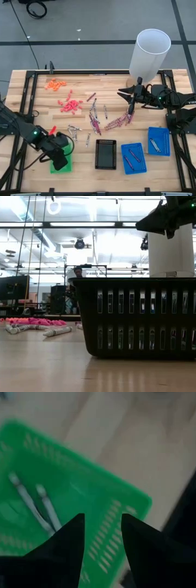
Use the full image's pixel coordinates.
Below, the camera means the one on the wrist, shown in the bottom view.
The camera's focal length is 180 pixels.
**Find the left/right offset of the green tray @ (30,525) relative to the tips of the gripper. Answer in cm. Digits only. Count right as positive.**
-7.4

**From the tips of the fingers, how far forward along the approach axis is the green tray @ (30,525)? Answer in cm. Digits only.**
7.1

